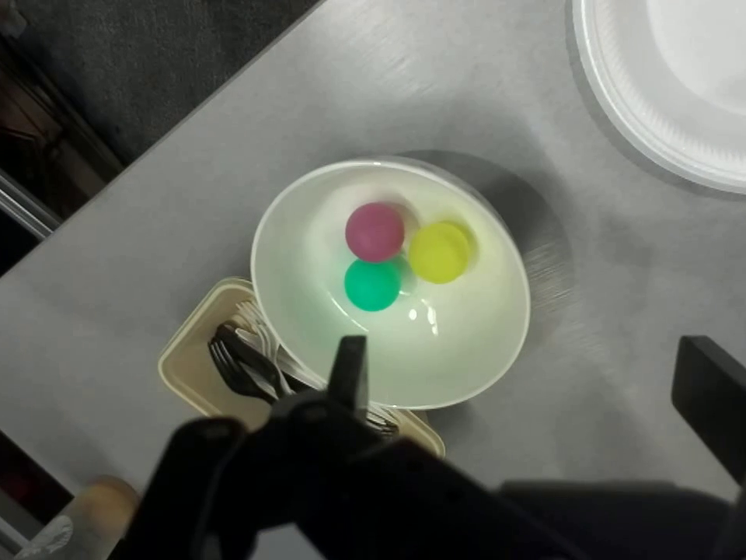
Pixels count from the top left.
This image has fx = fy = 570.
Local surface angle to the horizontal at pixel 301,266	66°
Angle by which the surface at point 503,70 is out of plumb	90°
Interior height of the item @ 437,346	6.3 centimeters
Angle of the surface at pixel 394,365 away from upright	25°
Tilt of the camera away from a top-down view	35°
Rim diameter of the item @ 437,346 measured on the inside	16.8 centimeters
